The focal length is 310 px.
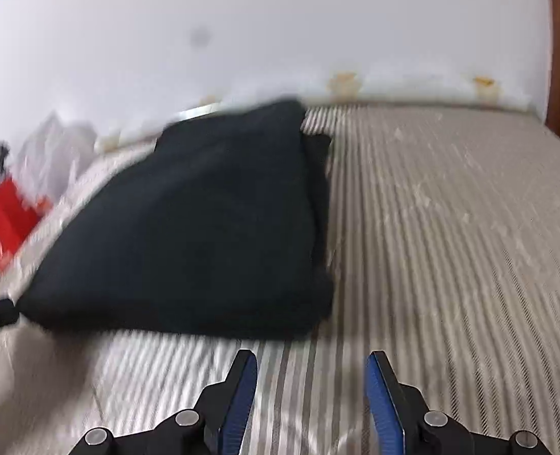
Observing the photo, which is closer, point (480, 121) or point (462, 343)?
point (462, 343)

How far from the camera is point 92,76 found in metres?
0.568

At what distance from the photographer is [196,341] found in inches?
8.07

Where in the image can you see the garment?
(203, 232)

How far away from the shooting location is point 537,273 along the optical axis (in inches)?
7.28

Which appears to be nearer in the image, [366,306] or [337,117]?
[366,306]

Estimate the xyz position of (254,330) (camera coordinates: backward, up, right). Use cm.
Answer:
(-18.7, -6.3, -1.7)

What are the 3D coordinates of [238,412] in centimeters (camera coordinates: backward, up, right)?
(-8.1, -5.4, -1.4)

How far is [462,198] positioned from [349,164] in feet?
0.434

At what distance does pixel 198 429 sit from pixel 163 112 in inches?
25.63

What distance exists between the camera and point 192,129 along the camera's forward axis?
15.51 inches

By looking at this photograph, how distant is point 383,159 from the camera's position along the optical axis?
13.63 inches

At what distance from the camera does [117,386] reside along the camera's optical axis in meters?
0.188

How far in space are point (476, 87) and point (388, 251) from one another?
1.373 ft

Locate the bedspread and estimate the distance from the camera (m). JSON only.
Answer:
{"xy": [509, 262], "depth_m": 0.198}

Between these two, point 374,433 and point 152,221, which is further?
point 152,221

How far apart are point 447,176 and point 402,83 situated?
252 mm

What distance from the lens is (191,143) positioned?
0.337 m

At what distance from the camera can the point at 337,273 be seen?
0.745ft
